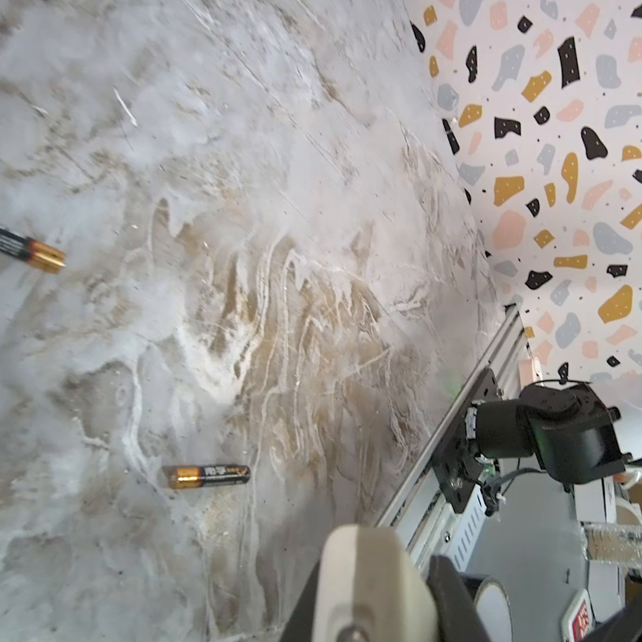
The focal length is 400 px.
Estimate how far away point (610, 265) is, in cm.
63.4
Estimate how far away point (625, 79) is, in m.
0.541
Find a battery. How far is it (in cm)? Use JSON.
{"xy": [185, 477], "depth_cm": 20.6}
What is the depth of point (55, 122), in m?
0.194
